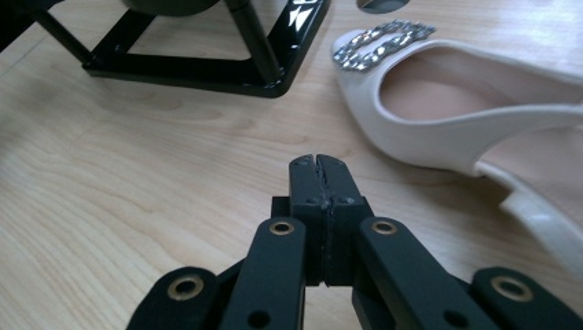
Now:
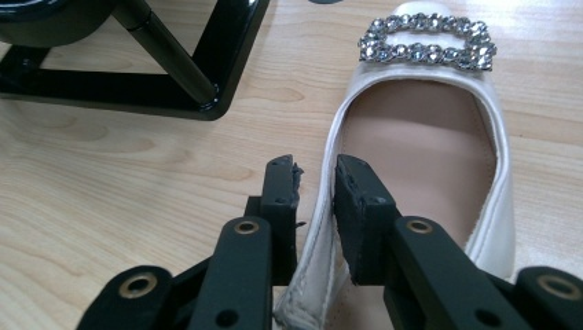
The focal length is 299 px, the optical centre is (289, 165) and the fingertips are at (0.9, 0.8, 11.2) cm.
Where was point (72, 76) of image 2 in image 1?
[156, 59]
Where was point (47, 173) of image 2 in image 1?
[127, 134]
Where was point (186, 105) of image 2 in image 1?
[252, 84]
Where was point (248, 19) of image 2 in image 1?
[310, 23]
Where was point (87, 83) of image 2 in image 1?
[169, 64]
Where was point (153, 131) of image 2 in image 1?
[221, 104]
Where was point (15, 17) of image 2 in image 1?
out of view
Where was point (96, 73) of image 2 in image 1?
[178, 57]
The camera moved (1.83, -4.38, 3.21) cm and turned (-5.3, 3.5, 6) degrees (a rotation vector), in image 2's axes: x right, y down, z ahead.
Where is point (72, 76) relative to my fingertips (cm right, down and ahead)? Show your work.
Same point in image 1: (156, 59)
Lens distortion: small
Without the rotation = (156, 59) rotated by (5.3, -3.5, -6) degrees = (115, 40)
Shift in x = 115 − 72 = 43 px
Pixels from centre = 115 − 289 = -174 px
Depth = (focal length × move right − pixels from centre × move ahead) / shift = (299 × 1.83 − (-174) × 3.21) / 43 = (547.17 − (-558.54)) / 43 = 1105.71 / 43 = 25.7 cm
Right of the camera ≈ -18.9 cm
Down from the camera ≈ -7.8 cm
Offset = (right, down, depth) − fingertips = (-18.9, -7.8, 25.7) − (0.9, 0.8, 11.2) = (-19.8, -8.6, 14.5) cm
Would the fingertips close on that exact spot? no
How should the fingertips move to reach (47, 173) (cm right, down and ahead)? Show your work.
Same point in image 1: (127, 134)
Lens distortion: small
Without the rotation = (127, 134) rotated by (5.3, -3.5, -6) degrees = (96, 123)
Shift in y = 123 − 173 = -50 px
Pixels from centre = 123 − 165 = -42 px
Depth = (focal length × move down − pixels from centre × move ahead) / shift = (299 × (-4.38) − (-42) × 3.21) / (-50) = (-1309.62 − (-134.82)) / (-50) = -1174.8 / (-50) = 23.5 cm
Right of the camera ≈ -19.2 cm
Down from the camera ≈ 0.7 cm
Offset = (right, down, depth) − fingertips = (-19.2, 0.7, 23.5) − (0.9, 0.8, 11.2) = (-20.1, -0.1, 12.3) cm
Would the fingertips close on that exact spot? no
